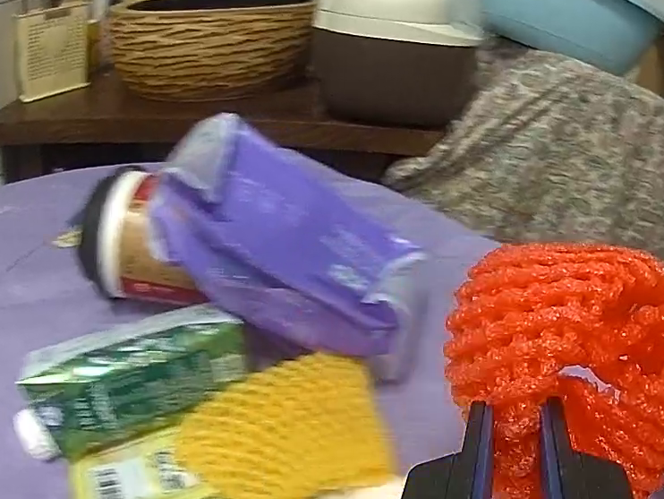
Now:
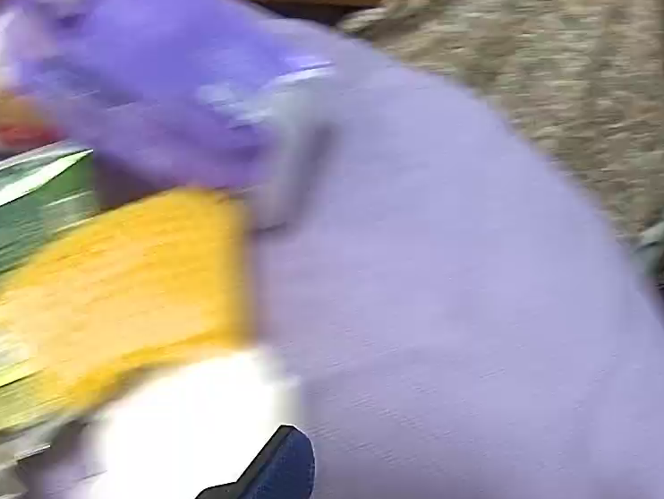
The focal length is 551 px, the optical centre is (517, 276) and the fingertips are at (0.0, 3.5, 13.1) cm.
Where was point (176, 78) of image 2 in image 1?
[309, 259]
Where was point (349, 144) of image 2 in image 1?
[439, 305]
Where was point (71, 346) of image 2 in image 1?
[248, 478]
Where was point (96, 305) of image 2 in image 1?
[263, 446]
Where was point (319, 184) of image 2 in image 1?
[422, 342]
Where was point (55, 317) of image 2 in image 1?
[225, 455]
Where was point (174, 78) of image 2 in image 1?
[306, 259]
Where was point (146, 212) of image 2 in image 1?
[292, 374]
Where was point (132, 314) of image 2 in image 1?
[298, 454]
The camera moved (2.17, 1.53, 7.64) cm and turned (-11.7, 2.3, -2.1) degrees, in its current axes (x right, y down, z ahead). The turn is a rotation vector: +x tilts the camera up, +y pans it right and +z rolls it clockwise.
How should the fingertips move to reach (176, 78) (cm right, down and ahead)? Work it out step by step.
Same point in image 1: (309, 259)
Lens distortion: too large to triangulate
Estimated depth ≈ 19.1 cm
Right of the camera ≈ -14.6 cm
Down from the camera ≈ -8.5 cm
Offset = (right, down, depth) - fingertips = (-14.6, -8.5, 19.1) - (0.0, 3.5, 13.1) = (-14.6, -12.0, 6.0) cm
Would the fingertips close on that exact spot? no
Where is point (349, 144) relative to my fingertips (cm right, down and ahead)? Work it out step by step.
Same point in image 1: (439, 305)
Lens distortion: too large to triangulate
Estimated depth ≈ 28.2 cm
Right of the camera ≈ -9.1 cm
Down from the camera ≈ -7.1 cm
Offset = (right, down, depth) - fingertips = (-9.1, -7.1, 28.2) - (0.0, 3.5, 13.1) = (-9.1, -10.6, 15.1) cm
Would the fingertips close on that exact spot? no
